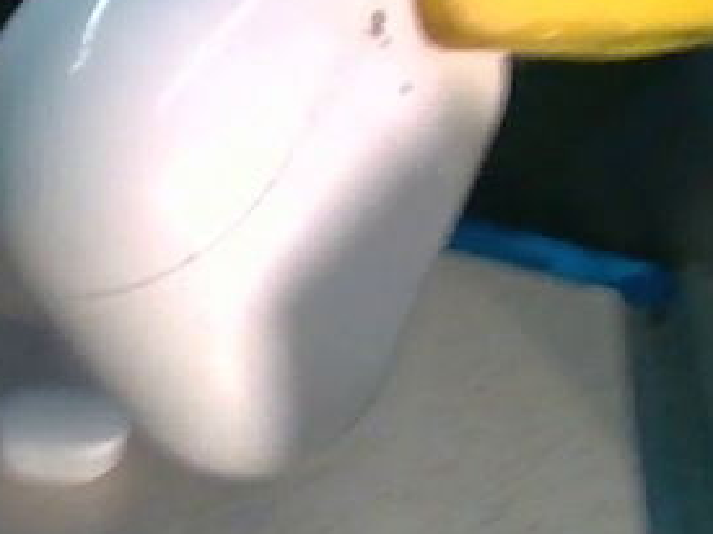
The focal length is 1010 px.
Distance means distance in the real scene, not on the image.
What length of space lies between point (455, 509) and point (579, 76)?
320mm

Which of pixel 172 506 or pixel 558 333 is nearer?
pixel 172 506

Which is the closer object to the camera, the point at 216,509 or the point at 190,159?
the point at 190,159

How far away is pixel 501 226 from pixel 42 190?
685 millimetres

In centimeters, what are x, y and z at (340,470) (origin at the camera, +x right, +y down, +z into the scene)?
(-0.8, 9.2, 48.5)

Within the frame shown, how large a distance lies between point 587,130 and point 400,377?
242 millimetres

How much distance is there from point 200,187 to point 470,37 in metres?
0.031

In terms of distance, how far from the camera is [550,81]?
676mm

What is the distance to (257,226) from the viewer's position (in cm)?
7.0

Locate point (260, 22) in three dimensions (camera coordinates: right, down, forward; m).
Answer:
(-0.007, -0.017, 0.070)

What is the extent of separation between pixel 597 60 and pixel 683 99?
0.061 meters

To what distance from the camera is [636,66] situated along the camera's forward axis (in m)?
0.662

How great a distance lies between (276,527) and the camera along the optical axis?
0.449 metres

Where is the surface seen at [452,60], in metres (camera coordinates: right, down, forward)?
(0.008, -0.018, 0.088)

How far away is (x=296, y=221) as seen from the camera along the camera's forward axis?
0.073 m

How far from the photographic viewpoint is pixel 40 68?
63 mm

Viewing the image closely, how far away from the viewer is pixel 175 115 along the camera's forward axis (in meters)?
0.063

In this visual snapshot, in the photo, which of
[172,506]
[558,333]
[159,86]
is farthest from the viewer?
[558,333]

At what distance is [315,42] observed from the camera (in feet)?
0.241

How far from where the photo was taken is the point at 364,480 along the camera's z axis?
19.04 inches

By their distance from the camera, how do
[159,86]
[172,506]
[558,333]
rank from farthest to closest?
[558,333] > [172,506] > [159,86]

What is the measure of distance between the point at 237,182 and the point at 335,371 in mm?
20
